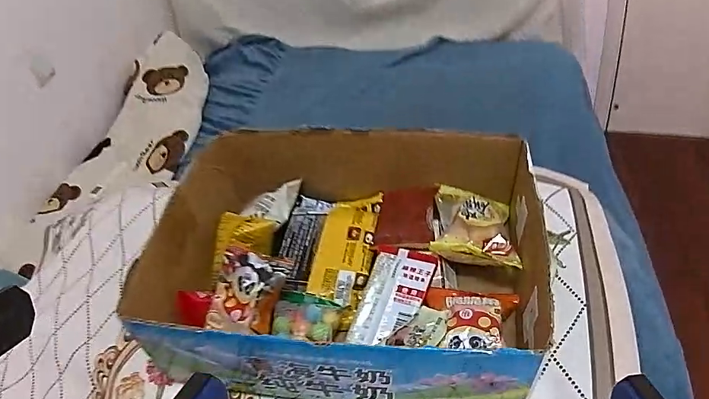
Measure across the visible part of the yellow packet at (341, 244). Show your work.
True span ≈ 5.4 cm
Opposite edges: (318, 238), (373, 254)
Span in pixels = √((373 - 318)² + (254 - 238)²) = 57 px
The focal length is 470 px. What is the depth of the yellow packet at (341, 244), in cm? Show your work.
Depth = focal length · true span / span in pixels = 470 · 5.4 / 57 = 44.5 cm
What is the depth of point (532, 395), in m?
0.356
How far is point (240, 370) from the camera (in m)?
0.329
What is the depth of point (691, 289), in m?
1.272
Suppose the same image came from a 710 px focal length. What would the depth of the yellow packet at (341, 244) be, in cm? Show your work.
Depth = focal length · true span / span in pixels = 710 · 5.4 / 57 = 67.3 cm
